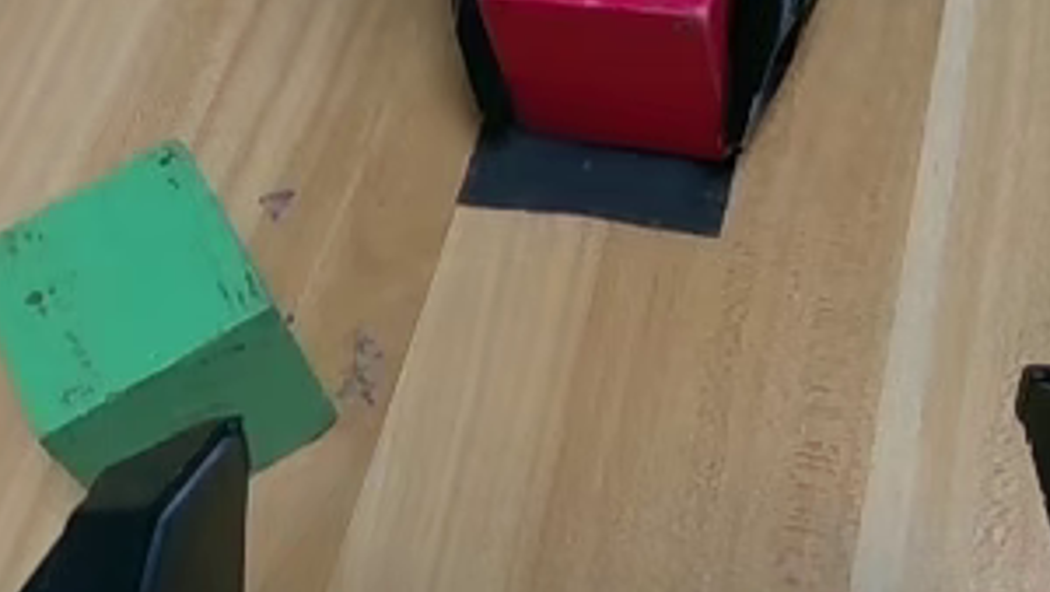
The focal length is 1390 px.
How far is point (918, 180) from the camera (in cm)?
25.4
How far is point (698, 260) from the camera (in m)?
0.254
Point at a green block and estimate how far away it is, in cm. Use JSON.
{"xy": [138, 327], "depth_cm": 21.9}
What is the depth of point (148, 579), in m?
0.093
